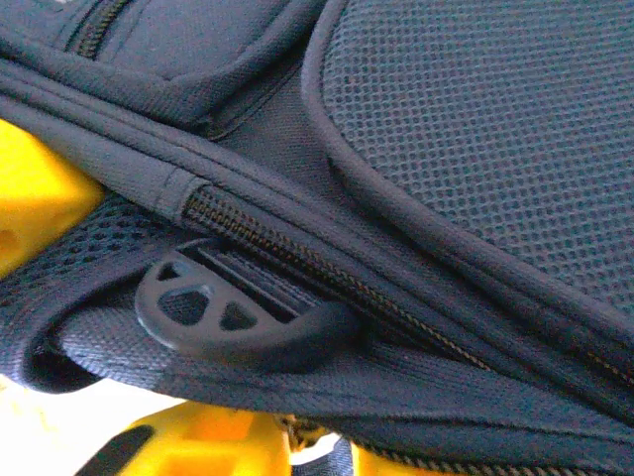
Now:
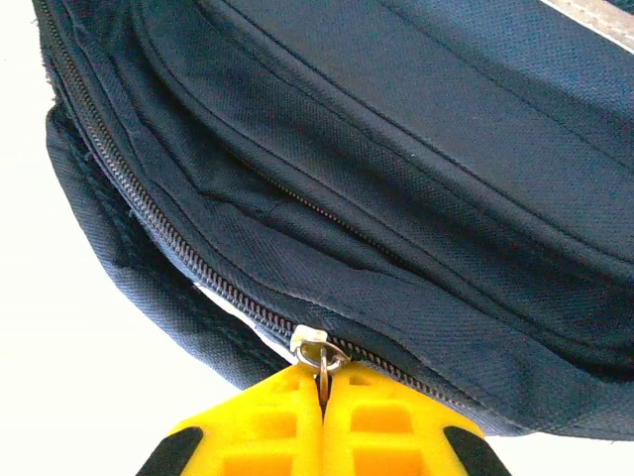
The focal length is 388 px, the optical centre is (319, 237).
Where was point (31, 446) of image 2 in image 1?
out of view
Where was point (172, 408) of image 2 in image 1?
out of view
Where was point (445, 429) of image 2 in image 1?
on the gripper
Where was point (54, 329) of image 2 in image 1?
out of view
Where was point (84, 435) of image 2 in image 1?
out of view
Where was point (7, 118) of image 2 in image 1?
out of view
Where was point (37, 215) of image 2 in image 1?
out of view
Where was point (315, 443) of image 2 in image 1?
on the gripper
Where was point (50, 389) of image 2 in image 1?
out of view
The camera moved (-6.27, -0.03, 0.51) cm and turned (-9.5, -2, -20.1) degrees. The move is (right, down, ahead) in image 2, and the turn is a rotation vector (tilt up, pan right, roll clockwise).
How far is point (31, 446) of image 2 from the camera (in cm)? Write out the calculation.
Same point in image 1: out of view, so can't triangulate
Depth ≈ 19.4 cm
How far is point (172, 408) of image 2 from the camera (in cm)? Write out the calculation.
Same point in image 1: out of view, so can't triangulate
Depth ≈ 18.6 cm
